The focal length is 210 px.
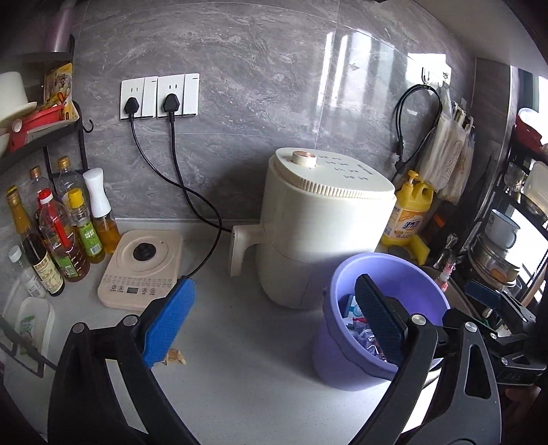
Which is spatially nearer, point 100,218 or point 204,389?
point 204,389

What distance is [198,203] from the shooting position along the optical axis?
0.473 metres

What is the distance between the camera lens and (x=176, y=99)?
322 millimetres

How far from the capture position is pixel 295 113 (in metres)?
0.399

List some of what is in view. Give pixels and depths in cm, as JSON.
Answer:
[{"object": "white air fryer", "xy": [322, 233], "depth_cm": 27.4}, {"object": "purple bucket", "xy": [346, 356], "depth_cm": 17.1}, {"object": "cream induction plate", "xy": [144, 267], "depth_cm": 36.7}, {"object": "crumpled tan wrapper", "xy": [175, 357], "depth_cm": 24.5}]

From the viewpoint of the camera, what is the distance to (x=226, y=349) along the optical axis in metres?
0.291

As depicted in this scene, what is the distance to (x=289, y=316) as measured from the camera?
363mm

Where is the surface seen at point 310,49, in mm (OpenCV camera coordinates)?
(76, -345, 321)

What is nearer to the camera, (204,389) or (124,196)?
(204,389)

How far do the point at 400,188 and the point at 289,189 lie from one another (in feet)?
1.393

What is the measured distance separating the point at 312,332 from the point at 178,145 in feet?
1.478

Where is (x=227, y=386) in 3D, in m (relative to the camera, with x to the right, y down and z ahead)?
(-0.068, 0.250, 0.235)

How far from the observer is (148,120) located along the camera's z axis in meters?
0.342

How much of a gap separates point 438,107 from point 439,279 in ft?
1.612

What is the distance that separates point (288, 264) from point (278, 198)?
0.327ft

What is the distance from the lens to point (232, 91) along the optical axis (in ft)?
1.153

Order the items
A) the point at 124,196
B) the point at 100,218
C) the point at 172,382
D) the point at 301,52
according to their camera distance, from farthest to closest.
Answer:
1. the point at 124,196
2. the point at 100,218
3. the point at 301,52
4. the point at 172,382

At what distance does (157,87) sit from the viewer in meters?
0.304
